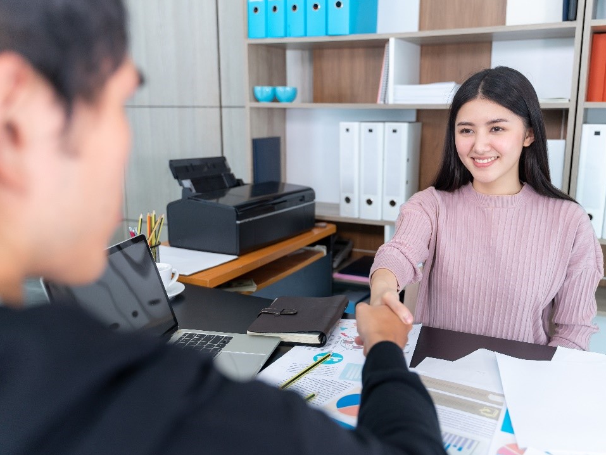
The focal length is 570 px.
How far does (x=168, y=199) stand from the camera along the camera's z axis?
131 inches

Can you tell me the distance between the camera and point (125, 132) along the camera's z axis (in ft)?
1.41

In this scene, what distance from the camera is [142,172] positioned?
11.0 ft

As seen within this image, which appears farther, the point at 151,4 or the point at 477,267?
the point at 151,4

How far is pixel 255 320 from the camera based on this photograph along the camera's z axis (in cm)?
132

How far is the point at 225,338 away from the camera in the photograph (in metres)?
1.25

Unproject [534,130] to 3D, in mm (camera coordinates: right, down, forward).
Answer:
(674, -283, 1628)

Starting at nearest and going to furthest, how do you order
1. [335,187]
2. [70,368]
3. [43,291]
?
[70,368] → [43,291] → [335,187]

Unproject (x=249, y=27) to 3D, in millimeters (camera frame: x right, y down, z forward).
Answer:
(-260, -966, 2742)

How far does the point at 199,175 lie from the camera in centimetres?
242

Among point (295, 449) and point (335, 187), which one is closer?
point (295, 449)

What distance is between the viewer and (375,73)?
284cm

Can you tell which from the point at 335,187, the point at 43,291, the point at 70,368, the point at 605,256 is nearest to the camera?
the point at 70,368

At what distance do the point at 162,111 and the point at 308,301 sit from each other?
222 cm

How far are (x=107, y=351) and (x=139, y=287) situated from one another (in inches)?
35.8

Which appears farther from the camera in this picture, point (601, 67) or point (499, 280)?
point (601, 67)

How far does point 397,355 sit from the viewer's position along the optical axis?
25.6 inches

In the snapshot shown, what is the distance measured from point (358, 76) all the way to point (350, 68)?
0.20 feet

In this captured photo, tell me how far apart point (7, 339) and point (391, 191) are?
2.29 metres

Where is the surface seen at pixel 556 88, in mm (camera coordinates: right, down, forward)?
(1114, -610, 2453)

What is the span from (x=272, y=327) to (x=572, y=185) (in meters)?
1.48

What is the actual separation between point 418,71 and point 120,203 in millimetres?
2481

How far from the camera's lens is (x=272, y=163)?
3.03 meters
